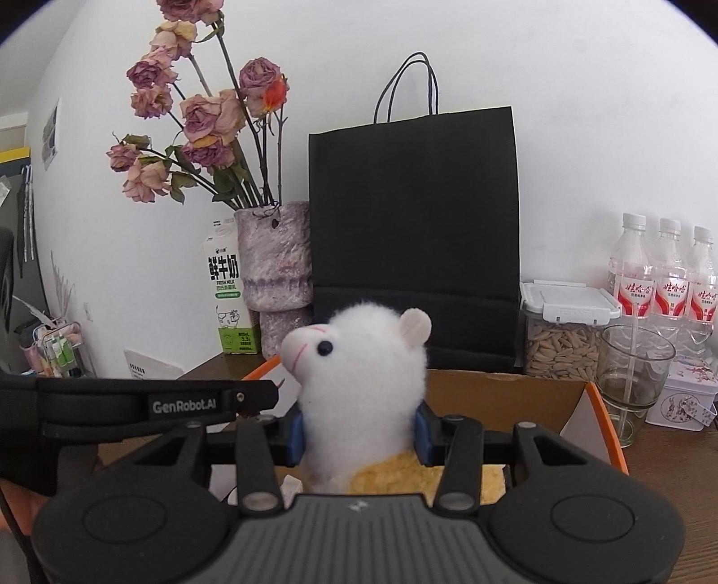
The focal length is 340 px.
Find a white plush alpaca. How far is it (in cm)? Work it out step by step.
Location: (360, 368)
Edges: (300, 408), (425, 385)
Size in the image = sqrt((425 - 300)^2 + (408 - 385)^2) = 127 px
Physical size ≈ 4.8 cm
Depth = focal length * physical size / size in the image = 340 * 4.8 / 127 = 12.9 cm
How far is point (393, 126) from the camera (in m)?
0.323
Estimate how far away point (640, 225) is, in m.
0.279
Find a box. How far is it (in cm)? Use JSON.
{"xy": [238, 323], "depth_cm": 53.2}
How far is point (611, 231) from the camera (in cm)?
33.2
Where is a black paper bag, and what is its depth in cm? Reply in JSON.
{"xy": [415, 203], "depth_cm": 33.7}
